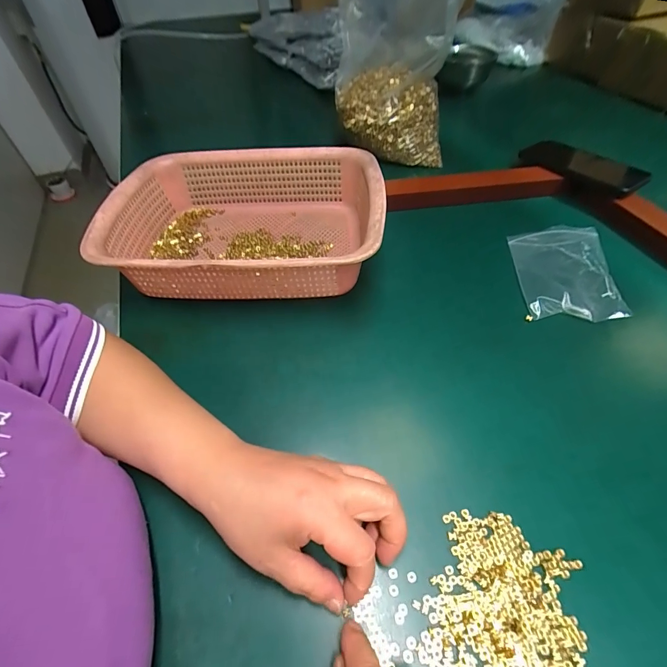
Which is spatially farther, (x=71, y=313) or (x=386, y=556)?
(x=71, y=313)

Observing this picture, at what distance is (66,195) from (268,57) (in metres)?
1.73

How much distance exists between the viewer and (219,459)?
24.0cm

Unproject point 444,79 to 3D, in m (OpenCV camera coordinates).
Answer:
(0.235, -0.538, 0.769)

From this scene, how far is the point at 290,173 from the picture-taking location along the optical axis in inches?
18.61

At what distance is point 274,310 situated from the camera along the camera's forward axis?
0.40 meters

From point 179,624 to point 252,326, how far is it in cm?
26.5

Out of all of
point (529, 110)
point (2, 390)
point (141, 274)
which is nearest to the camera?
point (2, 390)

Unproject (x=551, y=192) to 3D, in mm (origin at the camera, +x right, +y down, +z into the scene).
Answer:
(315, -205, 526)

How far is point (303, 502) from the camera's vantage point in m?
0.21

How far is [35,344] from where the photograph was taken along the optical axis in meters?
0.25

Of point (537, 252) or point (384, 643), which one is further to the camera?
point (537, 252)

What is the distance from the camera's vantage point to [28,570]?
16.7cm

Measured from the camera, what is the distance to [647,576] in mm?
250

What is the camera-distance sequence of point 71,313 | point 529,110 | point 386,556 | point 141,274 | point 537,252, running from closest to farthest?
point 386,556 < point 71,313 < point 141,274 < point 537,252 < point 529,110

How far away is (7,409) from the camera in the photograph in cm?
19.9

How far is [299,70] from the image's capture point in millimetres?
831

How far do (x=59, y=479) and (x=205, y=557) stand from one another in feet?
0.35

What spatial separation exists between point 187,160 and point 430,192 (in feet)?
1.08

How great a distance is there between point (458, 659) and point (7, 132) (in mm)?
2654

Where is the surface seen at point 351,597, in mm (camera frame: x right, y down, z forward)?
(11, 159, 219)

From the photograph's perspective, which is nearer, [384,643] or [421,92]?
[384,643]

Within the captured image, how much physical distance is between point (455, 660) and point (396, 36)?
66.0 centimetres
